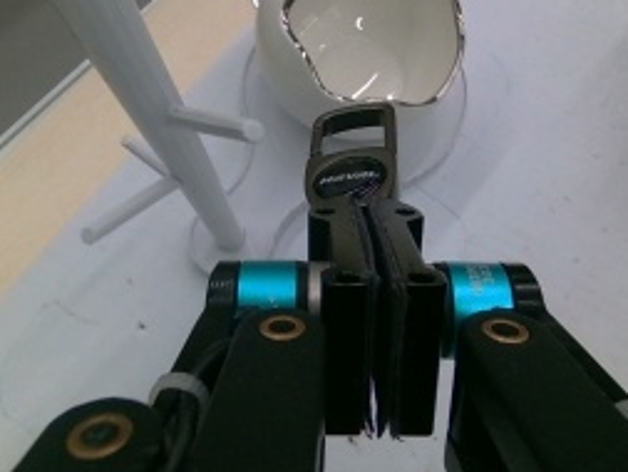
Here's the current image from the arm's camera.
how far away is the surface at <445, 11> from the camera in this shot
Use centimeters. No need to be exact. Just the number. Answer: 35
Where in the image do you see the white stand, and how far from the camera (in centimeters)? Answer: <142, 93>, 19 cm
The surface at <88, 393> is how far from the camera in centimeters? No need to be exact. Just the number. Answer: 35
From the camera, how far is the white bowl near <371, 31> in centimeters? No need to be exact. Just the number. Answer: 38
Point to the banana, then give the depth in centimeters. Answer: no banana visible
